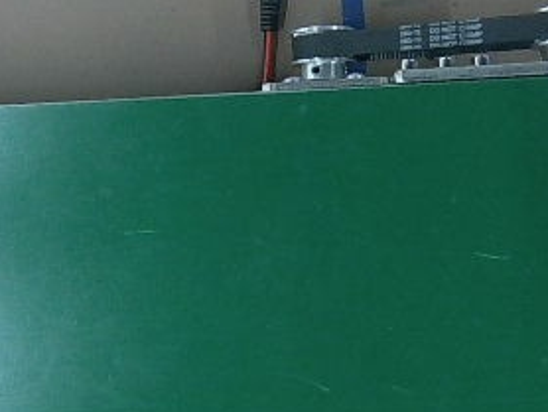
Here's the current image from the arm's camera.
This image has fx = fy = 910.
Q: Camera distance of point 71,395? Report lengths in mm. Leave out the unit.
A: 368
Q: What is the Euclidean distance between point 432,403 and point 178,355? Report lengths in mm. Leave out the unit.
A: 104
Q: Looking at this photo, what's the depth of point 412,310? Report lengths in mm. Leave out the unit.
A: 362
